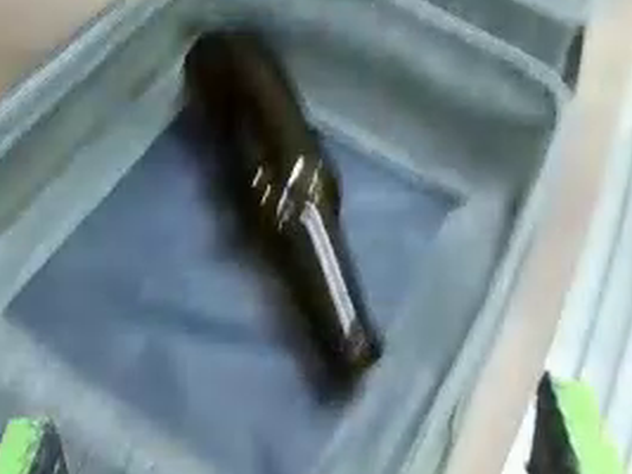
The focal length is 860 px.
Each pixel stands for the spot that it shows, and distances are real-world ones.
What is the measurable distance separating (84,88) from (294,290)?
0.468ft

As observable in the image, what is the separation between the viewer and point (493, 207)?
0.473 metres

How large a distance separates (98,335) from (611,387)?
402 millimetres

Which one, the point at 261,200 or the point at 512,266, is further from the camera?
the point at 261,200

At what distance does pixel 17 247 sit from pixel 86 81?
0.088 meters

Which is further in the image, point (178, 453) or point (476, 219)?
point (476, 219)

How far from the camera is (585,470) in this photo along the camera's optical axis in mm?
120

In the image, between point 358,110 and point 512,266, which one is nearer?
point 512,266

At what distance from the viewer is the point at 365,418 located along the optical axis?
387 millimetres

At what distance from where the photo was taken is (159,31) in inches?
17.94

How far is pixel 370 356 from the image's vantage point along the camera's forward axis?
0.396 meters

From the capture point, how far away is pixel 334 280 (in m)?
0.392

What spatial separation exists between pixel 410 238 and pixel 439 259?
2.0 cm

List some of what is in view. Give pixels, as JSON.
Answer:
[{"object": "brown glass bottle", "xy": [285, 190]}]

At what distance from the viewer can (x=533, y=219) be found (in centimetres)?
37.4

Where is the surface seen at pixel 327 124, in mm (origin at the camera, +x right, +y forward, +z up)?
(8, 495, 65)

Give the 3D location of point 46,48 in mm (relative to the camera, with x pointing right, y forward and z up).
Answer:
(-159, 486, 113)

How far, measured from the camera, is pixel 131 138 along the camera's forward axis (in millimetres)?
450
